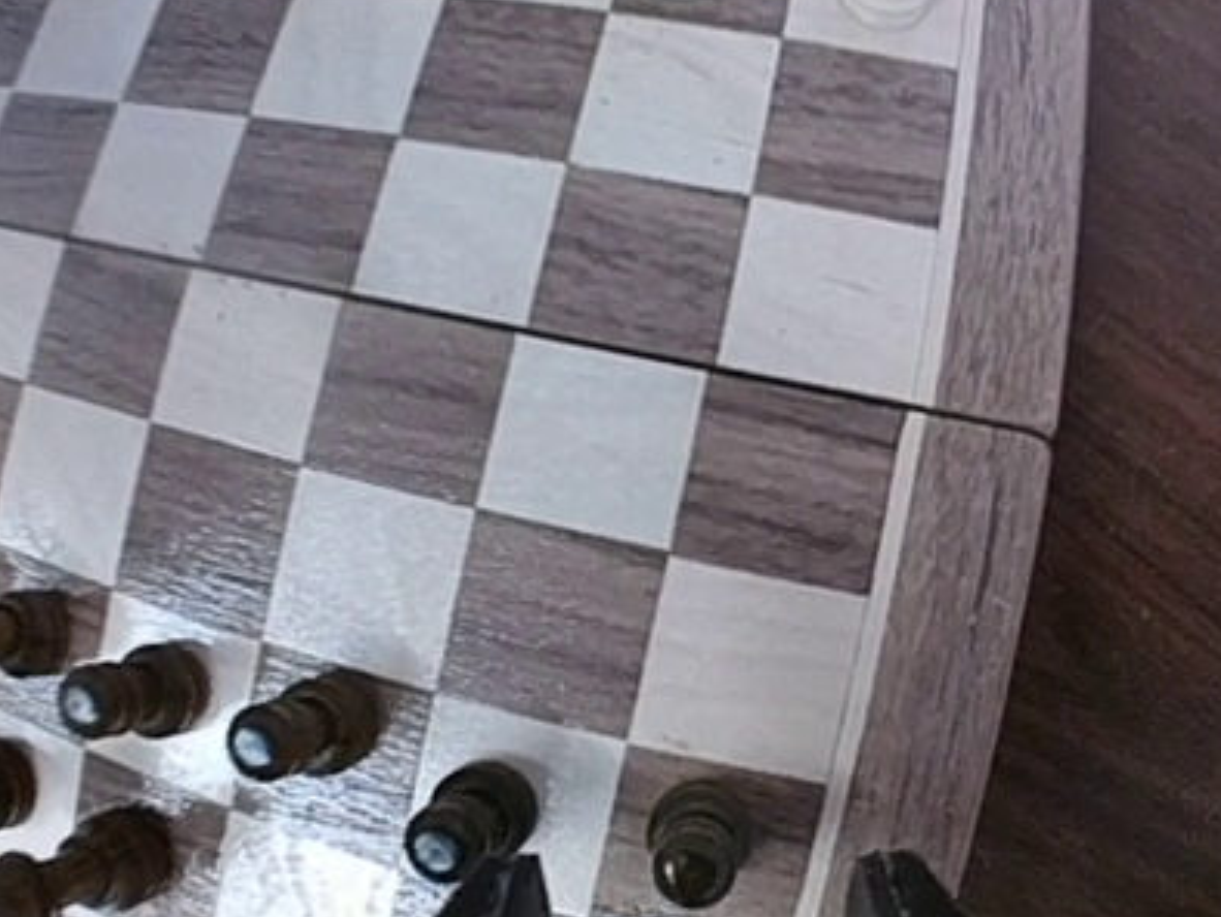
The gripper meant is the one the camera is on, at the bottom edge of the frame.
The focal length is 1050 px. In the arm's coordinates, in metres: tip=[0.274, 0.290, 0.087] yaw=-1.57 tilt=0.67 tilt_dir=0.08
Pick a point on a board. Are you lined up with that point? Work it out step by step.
Board: at (550, 351)
Where the gripper would land if it went straight down: (713, 829)
Offset right in the image: about -0.025 m
Offset up in the image: about 0.070 m
Image right, in the arm's axes = (cos(yaw), sin(yaw)) = (cos(-1.57), sin(-1.57)) = (0.001, -1.000)
Image up, in the arm's axes = (-sin(yaw), cos(yaw)) = (1.000, 0.001)
Move = offset right * image right + offset up * image up = -0.025 * (0.001, -1.000) + 0.070 * (1.000, 0.001) = (0.070, 0.025) m
New position = tip + move = (0.274, 0.290) + (0.070, 0.025) = (0.344, 0.315) m
Length of the move = sqrt(0.070^2 + 0.025^2) = 0.074 m
Lined up (within 0.02 m)? 0.074 >= 0.02, so no
